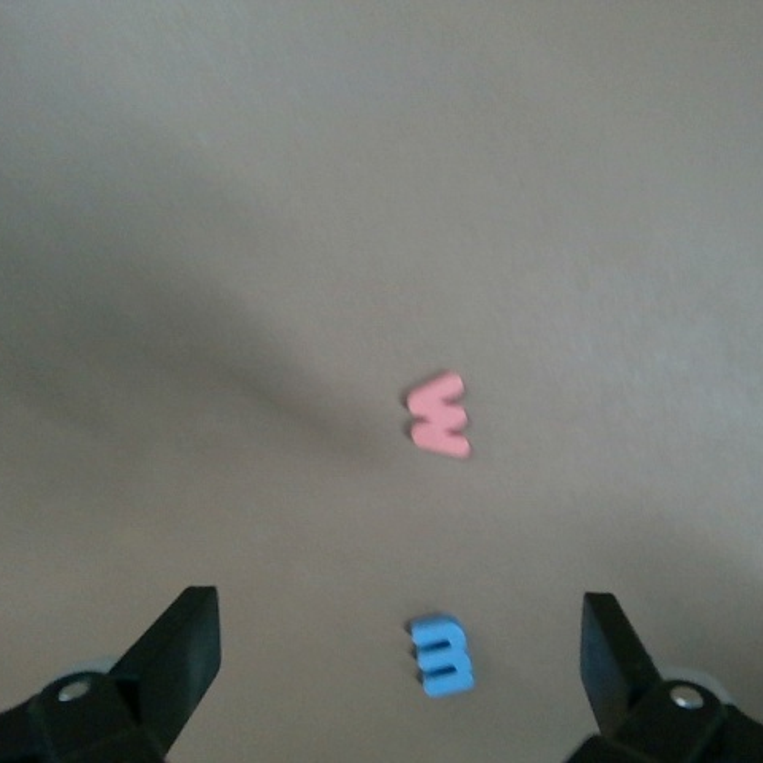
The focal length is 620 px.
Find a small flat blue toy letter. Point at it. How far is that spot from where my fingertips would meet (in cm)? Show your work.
Where the fingertips would meet: pixel (401, 621), depth: about 16.4 cm
Small flat blue toy letter: pixel (442, 655), depth: about 28.5 cm
Forward = object depth - fingertip depth = 28.5 - 16.4 = 12.1 cm
Right of the fingertips: about 1.1 cm
Down from the fingertips: about 6.2 cm
Distance = sqrt(forward^2 + right^2 + down^2) = sqrt(12.1^2 + 1.1^2 + 6.2^2) = 13.6 cm
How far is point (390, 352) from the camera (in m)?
0.264
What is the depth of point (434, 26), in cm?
24.1
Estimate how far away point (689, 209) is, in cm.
26.3
